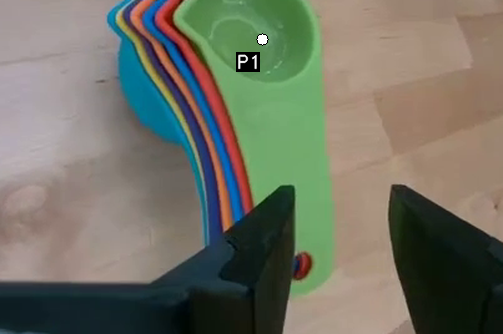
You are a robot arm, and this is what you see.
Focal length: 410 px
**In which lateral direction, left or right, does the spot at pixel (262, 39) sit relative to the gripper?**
left

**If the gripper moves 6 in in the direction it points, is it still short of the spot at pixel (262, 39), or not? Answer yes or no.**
no

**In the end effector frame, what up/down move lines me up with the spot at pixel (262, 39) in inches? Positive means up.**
1.3

